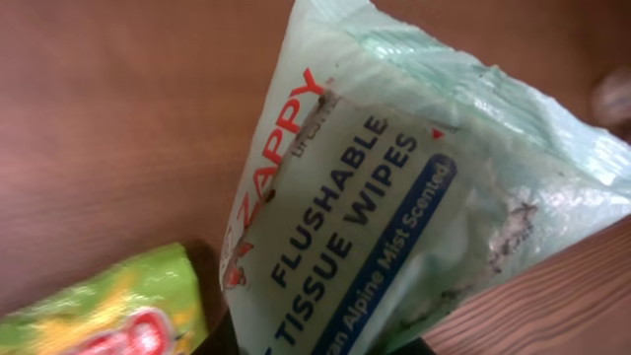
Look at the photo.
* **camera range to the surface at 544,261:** 0.381 meters
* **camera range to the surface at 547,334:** 0.381 meters
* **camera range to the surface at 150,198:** 0.201 meters
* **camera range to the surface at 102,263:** 0.189 meters
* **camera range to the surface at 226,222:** 0.221 meters
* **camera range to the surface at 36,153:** 0.177 meters
